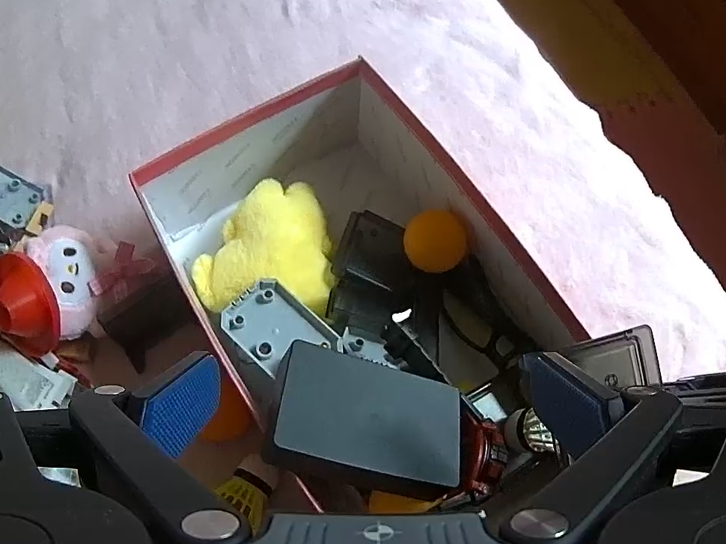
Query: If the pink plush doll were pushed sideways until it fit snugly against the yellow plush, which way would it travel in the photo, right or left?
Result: right
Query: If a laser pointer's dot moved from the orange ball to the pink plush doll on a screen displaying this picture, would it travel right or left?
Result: left
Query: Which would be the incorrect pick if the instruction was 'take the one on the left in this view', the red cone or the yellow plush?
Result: the yellow plush
